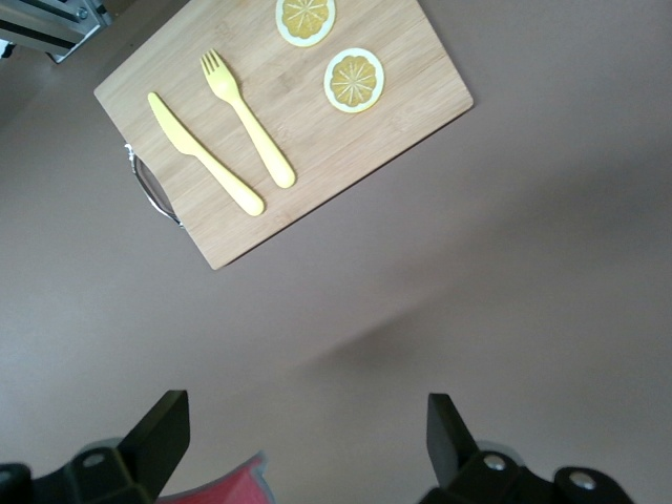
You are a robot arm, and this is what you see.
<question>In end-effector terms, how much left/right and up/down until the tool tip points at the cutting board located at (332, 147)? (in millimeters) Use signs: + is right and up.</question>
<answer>(7, 138)</answer>
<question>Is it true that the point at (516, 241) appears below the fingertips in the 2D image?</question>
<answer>no</answer>
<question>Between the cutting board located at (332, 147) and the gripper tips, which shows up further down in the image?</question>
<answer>the gripper tips</answer>
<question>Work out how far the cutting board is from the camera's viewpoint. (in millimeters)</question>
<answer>414</answer>
